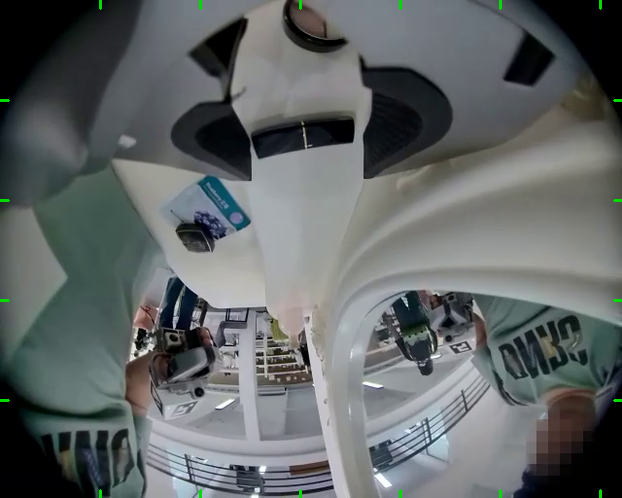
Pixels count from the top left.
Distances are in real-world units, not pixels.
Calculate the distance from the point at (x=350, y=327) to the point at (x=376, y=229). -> ~15.0 centimetres.
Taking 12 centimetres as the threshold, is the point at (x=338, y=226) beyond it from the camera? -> Yes.
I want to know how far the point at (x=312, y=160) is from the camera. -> ~12.7 centimetres.
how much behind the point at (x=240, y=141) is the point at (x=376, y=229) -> ~3.1 centimetres.
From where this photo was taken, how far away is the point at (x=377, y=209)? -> ~11.3 centimetres.
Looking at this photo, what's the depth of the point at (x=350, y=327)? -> ~18.6 centimetres.
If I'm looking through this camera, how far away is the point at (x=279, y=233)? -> ~18.6 centimetres.
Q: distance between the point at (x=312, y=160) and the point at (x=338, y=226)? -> ~9.1 centimetres.
